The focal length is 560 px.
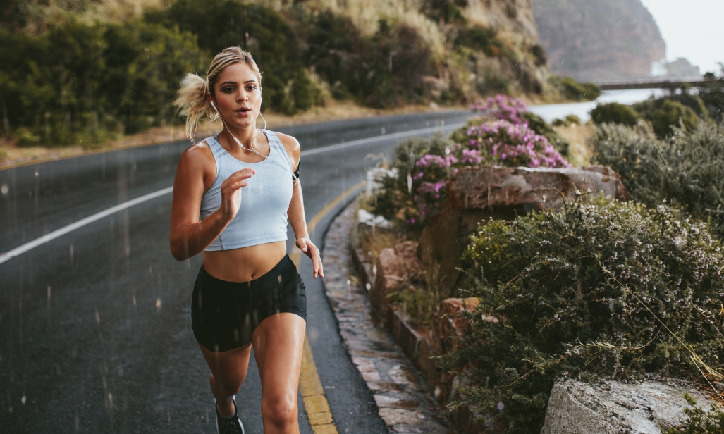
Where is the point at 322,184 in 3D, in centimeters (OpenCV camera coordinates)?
(-83, -68, 1181)

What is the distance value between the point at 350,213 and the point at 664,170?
5453 millimetres

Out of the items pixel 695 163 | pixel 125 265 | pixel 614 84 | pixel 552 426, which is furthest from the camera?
pixel 614 84

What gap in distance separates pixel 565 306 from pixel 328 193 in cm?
835

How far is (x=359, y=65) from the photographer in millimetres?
26850

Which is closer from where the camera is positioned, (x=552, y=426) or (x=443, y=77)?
(x=552, y=426)

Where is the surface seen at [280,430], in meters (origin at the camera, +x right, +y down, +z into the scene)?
(-0.36, 0.95, 2.47)

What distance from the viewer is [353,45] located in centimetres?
2804

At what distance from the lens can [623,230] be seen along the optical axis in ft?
10.2

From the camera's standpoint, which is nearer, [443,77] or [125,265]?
[125,265]

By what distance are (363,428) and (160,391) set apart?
151 cm

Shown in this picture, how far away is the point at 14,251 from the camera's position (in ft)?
22.8

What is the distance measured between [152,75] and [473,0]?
3477 centimetres

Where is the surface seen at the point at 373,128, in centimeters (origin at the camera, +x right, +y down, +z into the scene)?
(41, -315, 1993)

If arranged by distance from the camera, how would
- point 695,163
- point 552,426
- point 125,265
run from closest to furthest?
point 552,426
point 695,163
point 125,265

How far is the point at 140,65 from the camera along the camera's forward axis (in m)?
15.9

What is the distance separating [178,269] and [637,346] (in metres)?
5.36

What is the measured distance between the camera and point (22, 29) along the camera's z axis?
18.5 metres

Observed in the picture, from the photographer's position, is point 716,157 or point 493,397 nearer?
point 493,397

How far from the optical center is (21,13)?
759 inches

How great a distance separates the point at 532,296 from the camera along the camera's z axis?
3.10 meters

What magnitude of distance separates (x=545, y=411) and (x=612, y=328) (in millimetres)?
543

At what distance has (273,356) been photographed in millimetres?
2681
